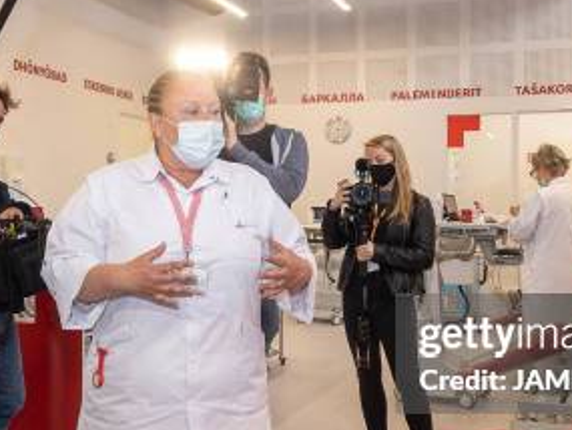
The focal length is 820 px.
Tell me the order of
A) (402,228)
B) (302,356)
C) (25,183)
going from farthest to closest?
1. (25,183)
2. (302,356)
3. (402,228)

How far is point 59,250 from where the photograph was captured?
1.88 meters

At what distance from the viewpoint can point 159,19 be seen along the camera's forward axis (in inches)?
442

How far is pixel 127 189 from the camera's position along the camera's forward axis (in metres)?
1.91

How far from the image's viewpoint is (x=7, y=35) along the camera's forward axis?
26.2 ft

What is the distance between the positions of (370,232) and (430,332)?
0.53 meters

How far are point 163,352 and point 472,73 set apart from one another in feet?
30.5

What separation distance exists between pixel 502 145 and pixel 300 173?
315 inches

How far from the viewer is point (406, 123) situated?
10739 mm

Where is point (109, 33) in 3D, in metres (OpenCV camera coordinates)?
(-2.14, -2.20, 9.96)

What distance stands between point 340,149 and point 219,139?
29.6ft

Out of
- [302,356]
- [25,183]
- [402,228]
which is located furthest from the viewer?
[25,183]

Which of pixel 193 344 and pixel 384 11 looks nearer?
pixel 193 344

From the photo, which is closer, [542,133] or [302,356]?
[302,356]

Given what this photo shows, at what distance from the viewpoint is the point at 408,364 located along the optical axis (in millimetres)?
3774

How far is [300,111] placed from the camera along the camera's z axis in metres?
11.1

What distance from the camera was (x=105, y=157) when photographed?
9874 mm

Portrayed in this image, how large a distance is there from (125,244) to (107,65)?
8.48 metres

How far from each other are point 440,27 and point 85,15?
14.6 feet

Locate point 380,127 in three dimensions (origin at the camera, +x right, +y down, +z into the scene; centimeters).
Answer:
(125, -115, 1086)

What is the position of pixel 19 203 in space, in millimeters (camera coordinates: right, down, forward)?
(-1024, -42, 3143)

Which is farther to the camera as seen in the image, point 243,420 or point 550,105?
point 550,105

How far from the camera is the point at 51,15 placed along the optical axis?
8760 millimetres
